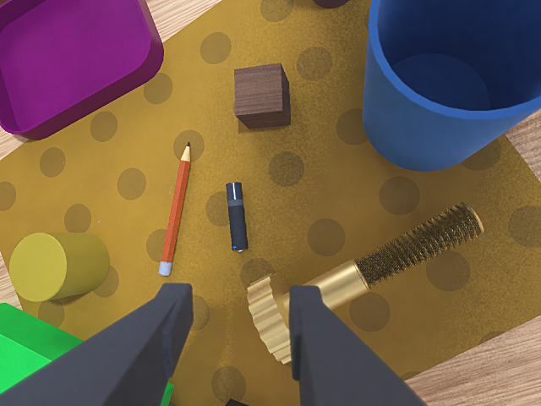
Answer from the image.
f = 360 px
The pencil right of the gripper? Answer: no
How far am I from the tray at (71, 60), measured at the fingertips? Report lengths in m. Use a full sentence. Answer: The distance from the fingertips to the tray is 0.262 m.
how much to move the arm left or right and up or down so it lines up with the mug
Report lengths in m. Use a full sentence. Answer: The alignment correction needed for the mug in the gripper's own frame is 0.115 m right and 0.081 m up.
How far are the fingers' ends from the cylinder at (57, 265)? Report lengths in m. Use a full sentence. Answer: The cylinder at (57, 265) is located 0.161 m from the end effector's fingertips.
